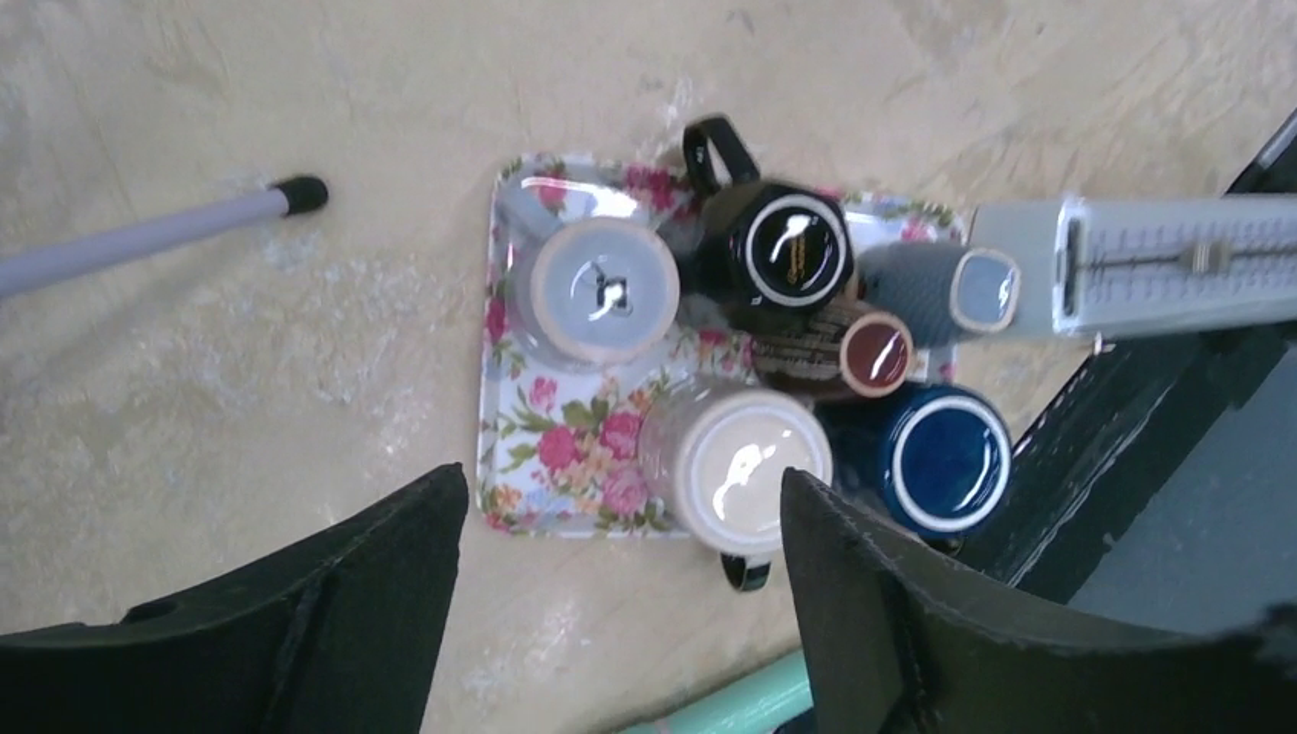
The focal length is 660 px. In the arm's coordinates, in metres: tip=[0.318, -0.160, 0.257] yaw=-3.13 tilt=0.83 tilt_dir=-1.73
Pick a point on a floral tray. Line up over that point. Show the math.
Floral tray: at (560, 482)
Where the gripper would land: (562, 402)
Gap right in the picture ≈ -0.001 m
Gap up in the picture ≈ -0.047 m
Picture right, in the arm's axes = (cos(yaw), sin(yaw)) = (cos(-3.13), sin(-3.13)) = (-1.000, -0.012)
Picture up, in the arm's axes = (-sin(yaw), cos(yaw)) = (0.012, -1.000)
Move = gap right * picture right + gap up * picture up = -0.001 * (-1.000, -0.012) + (-0.047) * (0.012, -1.000) = (0.000, 0.047) m
New position = tip + move = (0.318, -0.160) + (0.000, 0.047) = (0.318, -0.113) m
Distance to move = sqrt(0.000^2 + 0.047^2) = 0.047 m
Lined up to begin with (within 0.02 m)? 0.047 >= 0.02, so no
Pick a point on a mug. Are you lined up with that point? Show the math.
Mug: at (727, 431)
Where the gripper would land: (562, 402)
Gap right in the picture ≈ 0.074 m
Gap up in the picture ≈ -0.009 m
Picture right, in the arm's axes = (cos(yaw), sin(yaw)) = (cos(-3.13), sin(-3.13)) = (-1.000, -0.012)
Picture up, in the arm's axes = (-sin(yaw), cos(yaw)) = (0.012, -1.000)
Move = gap right * picture right + gap up * picture up = 0.074 * (-1.000, -0.012) + (-0.009) * (0.012, -1.000) = (-0.074, 0.008) m
New position = tip + move = (0.318, -0.160) + (-0.074, 0.008) = (0.244, -0.152) m
Distance to move = sqrt((-0.074)^2 + 0.008^2) = 0.074 m
Lined up (within 0.02 m)? 0.074 >= 0.02, so no
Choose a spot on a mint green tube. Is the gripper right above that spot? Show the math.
Mint green tube: at (763, 699)
Where the gripper would land: (562, 402)
Gap right in the picture ≈ 0.122 m
Gap up in the picture ≈ -0.180 m
Picture right, in the arm's axes = (cos(yaw), sin(yaw)) = (cos(-3.13), sin(-3.13)) = (-1.000, -0.012)
Picture up, in the arm's axes = (-sin(yaw), cos(yaw)) = (0.012, -1.000)
Move = gap right * picture right + gap up * picture up = 0.122 * (-1.000, -0.012) + (-0.180) * (0.012, -1.000) = (-0.124, 0.179) m
New position = tip + move = (0.318, -0.160) + (-0.124, 0.179) = (0.194, 0.019) m
Distance to move = sqrt((-0.124)^2 + 0.179^2) = 0.218 m
Lined up (within 0.02 m)? 0.218 >= 0.02, so no
